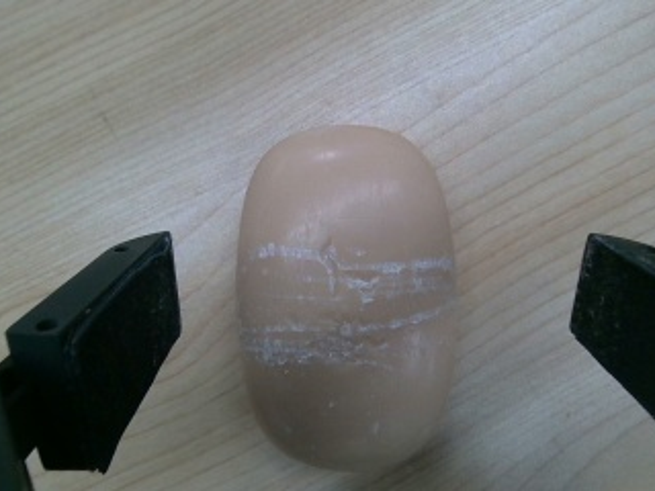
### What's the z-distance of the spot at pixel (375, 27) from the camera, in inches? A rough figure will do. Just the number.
5

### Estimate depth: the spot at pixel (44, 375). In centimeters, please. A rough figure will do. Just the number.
6

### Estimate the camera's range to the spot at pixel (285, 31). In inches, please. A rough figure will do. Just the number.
5

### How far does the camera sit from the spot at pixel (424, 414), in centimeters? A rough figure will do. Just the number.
11

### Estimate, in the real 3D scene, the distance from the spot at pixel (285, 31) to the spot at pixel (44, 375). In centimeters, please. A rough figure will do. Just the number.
11

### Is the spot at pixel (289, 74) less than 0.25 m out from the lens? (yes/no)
Yes

